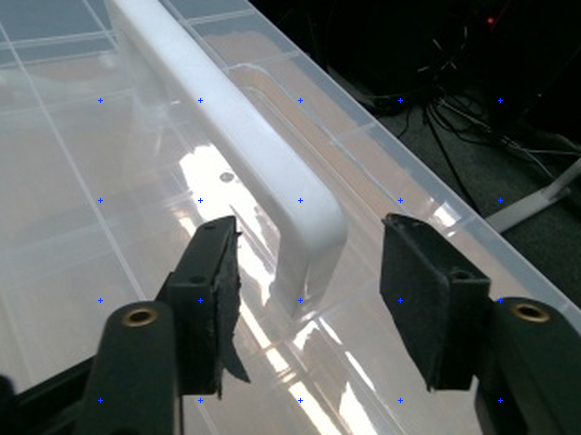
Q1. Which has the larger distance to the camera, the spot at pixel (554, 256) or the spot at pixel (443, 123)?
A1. the spot at pixel (443, 123)

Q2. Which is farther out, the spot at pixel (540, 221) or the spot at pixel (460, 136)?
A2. the spot at pixel (460, 136)

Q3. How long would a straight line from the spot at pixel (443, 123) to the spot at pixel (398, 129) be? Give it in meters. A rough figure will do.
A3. around 0.2m

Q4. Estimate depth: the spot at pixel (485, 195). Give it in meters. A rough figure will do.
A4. around 1.5m

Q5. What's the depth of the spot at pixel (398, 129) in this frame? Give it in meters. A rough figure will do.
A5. around 1.6m

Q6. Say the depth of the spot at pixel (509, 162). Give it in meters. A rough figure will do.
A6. around 1.7m

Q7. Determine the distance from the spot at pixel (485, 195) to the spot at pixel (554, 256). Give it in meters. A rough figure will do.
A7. around 0.3m

